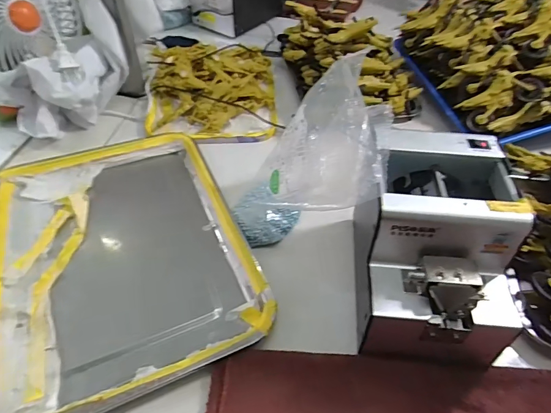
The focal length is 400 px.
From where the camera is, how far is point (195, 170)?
1.792 ft

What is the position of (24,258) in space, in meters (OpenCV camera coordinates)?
(-0.271, 0.056, 0.451)

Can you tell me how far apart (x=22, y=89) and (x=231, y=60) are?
0.312m

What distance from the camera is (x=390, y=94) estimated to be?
61.9 centimetres

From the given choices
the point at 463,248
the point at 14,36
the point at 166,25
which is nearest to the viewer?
the point at 463,248

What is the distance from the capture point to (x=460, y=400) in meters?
0.343

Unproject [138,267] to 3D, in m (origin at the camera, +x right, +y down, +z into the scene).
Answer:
(-0.151, 0.068, 0.456)

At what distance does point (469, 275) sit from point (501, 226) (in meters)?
0.048

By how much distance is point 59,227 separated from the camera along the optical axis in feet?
1.589

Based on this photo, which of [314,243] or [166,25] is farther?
[166,25]

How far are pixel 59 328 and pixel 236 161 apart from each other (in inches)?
11.03

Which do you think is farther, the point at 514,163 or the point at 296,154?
the point at 514,163

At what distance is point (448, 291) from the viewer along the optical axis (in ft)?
1.058

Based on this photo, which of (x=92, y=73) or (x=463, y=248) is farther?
(x=92, y=73)

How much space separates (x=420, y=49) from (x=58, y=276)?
2.122 ft

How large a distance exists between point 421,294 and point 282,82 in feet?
1.617

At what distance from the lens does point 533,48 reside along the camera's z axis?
548mm

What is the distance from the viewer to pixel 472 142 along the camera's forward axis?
0.372 meters

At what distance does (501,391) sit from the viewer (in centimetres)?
35.0

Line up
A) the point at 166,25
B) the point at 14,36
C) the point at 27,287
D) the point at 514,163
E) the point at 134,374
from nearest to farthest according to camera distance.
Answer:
the point at 134,374
the point at 27,287
the point at 514,163
the point at 14,36
the point at 166,25

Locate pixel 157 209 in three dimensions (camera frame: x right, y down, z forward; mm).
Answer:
(-149, 3, 514)

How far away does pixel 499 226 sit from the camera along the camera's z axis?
1.024 ft

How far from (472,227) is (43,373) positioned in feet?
1.288
